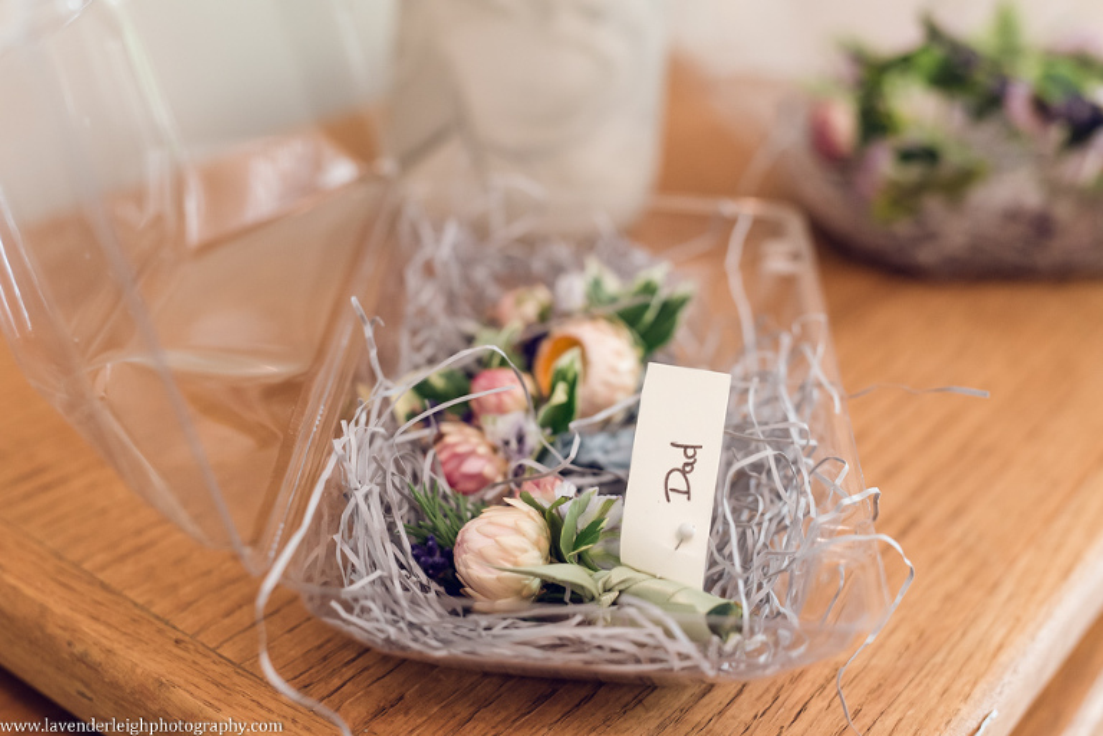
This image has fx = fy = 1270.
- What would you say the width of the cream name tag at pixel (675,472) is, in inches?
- 0.8 inches
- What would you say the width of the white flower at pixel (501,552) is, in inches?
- 1.0 inches
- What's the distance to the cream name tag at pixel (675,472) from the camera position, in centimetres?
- The depth is 30.7 centimetres.
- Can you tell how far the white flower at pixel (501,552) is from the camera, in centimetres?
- Maybe 29.3 centimetres.
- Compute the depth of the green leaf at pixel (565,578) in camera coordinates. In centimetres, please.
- Roughly 28.6 centimetres.
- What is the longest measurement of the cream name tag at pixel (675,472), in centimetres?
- Best guess, 5.0 centimetres.
